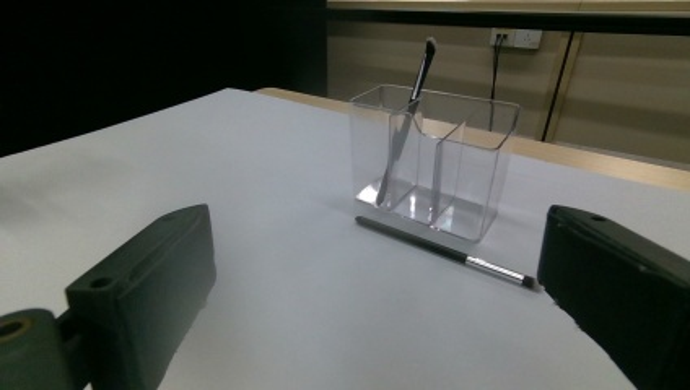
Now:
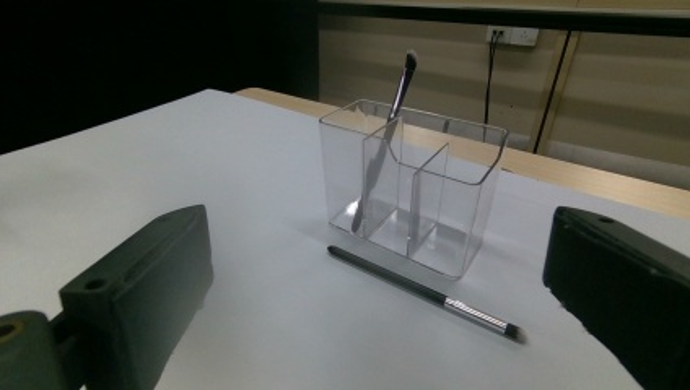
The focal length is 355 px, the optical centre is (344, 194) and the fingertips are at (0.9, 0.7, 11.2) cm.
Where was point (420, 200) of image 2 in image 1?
[441, 171]
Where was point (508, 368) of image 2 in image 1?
[526, 311]
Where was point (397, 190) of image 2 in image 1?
[417, 168]
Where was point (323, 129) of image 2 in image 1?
[352, 110]
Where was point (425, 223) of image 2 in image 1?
[445, 196]
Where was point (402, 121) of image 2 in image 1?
[422, 103]
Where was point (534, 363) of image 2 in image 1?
[547, 308]
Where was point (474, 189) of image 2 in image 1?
[492, 156]
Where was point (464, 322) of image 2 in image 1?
[484, 276]
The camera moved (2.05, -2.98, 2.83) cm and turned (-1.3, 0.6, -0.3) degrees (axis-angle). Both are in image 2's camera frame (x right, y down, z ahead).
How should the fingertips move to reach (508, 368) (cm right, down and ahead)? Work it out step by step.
In image 1: (526, 311)
Lens distortion: small
Without the rotation = (526, 311) rotated by (1.3, -0.6, 0.3) degrees = (519, 302)
Parallax in y = 302 − 368 = -66 px
Pixels from centre = 302 − 194 = 108 px
Depth = (focal length × move down − pixels from centre × move ahead) ÷ parallax = (355 × (-2.98) − 108 × 2.83) ÷ (-66) = (-1057.9 − 305.64) ÷ (-66) = -1363.54 ÷ (-66) = 20.7 cm
Right of the camera = (x − centre x) × depth ÷ focal length = (508 − 344) × 20.7 ÷ 355 = 9.6 cm
Down from the camera = (y − centre y) × depth ÷ focal length = (368 − 194) × 20.7 ÷ 355 = 10.1 cm
Offset = (right, down, depth) − fingertips = (9.6, 10.1, 20.7) − (0.9, 0.7, 11.2) = (8.7, 9.4, 9.5) cm
Would the fingertips close on that exact spot? no
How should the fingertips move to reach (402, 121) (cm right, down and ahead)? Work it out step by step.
In image 1: (422, 103)
Lens distortion: small
Without the rotation = (422, 103) rotated by (1.3, -0.6, 0.3) degrees = (419, 95)
Parallax in y = 95 − 121 = -26 px
Pixels from centre = 95 − 194 = -99 px
Depth = (focal length × move down − pixels from centre × move ahead) ÷ parallax = (355 × (-2.98) − (-99) × 2.83) ÷ (-26) = (-1057.9 − (-280.17)) ÷ (-26) = -777.73 ÷ (-26) = 29.9 cm
Right of the camera = (x − centre x) × depth ÷ focal length = (402 − 344) × 29.9 ÷ 355 = 4.9 cm
Down from the camera = (y − centre y) × depth ÷ focal length = (121 − 194) × 29.9 ÷ 355 = -6.1 cm
Offset = (right, down, depth) − fingertips = (4.9, -6.1, 29.9) − (0.9, 0.7, 11.2) = (4.0, -6.8, 18.7) cm
Would the fingertips close on that exact spot? no
